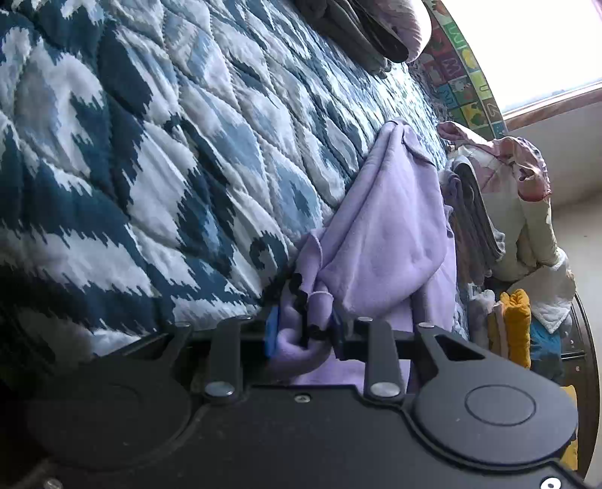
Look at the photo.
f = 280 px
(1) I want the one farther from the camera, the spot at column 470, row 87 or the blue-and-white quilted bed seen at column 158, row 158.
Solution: the spot at column 470, row 87
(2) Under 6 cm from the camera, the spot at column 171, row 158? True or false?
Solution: false
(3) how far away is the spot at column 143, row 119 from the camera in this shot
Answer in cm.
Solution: 10.1 cm
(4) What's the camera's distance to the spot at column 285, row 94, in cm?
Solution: 18.7 cm
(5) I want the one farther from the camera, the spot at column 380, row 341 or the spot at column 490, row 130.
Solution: the spot at column 490, row 130
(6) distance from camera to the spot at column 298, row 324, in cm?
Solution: 12.7 cm
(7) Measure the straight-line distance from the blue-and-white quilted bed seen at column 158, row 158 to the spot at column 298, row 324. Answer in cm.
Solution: 9.7 cm
